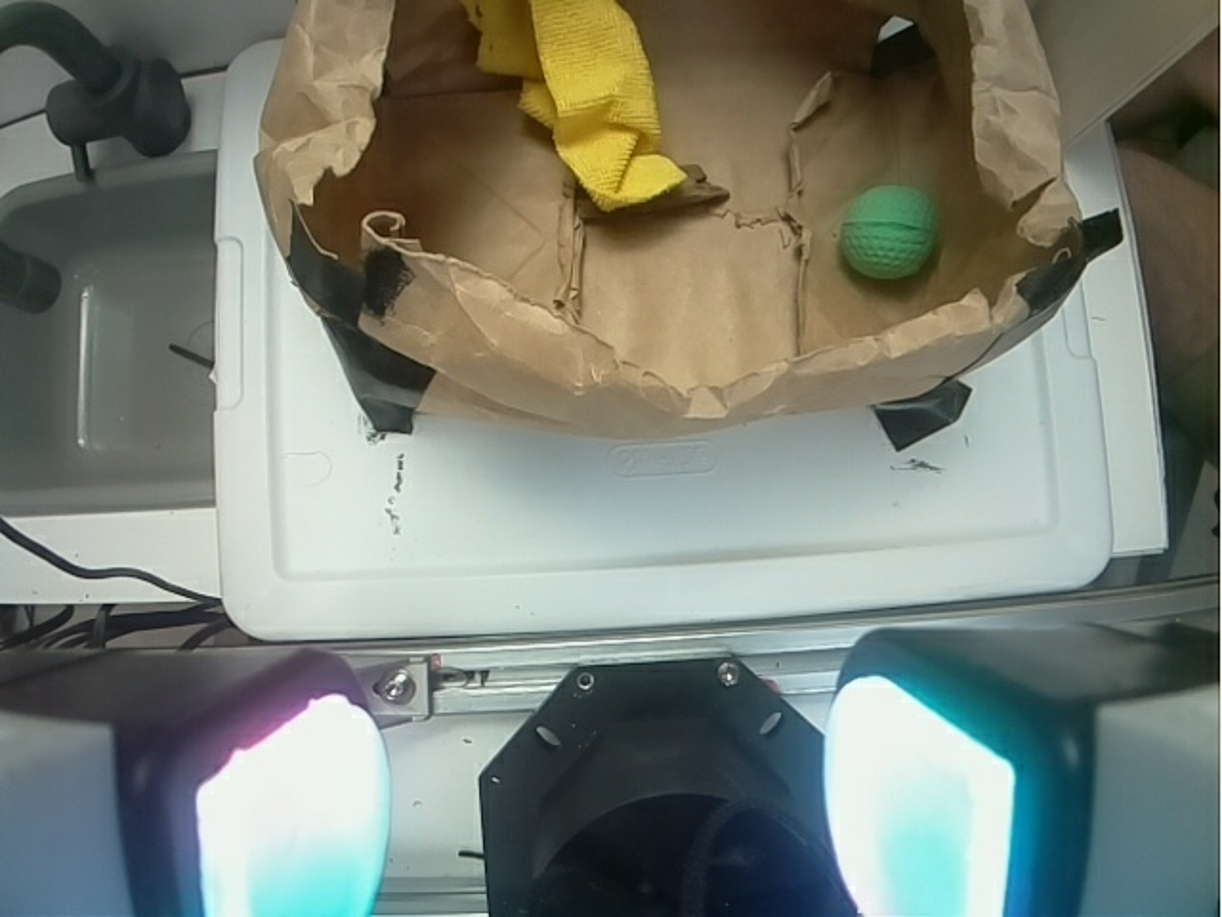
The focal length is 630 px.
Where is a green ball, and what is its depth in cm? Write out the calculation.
Location: (890, 234)
Edges: (841, 233), (938, 233)
Apparent size = 938 - 841 = 97 px
Real size ≈ 3.8 cm
Depth = focal length · real size / apparent size = 630 · 3.8 / 97 = 24.7 cm
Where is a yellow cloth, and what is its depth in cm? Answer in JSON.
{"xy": [583, 86], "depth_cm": 24.1}
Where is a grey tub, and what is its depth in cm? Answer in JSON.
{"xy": [115, 342], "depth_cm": 31.3}
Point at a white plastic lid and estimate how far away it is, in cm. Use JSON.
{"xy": [667, 516], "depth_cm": 28.3}
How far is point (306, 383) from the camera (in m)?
0.289
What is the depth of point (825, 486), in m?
0.283
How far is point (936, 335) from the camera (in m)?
0.167
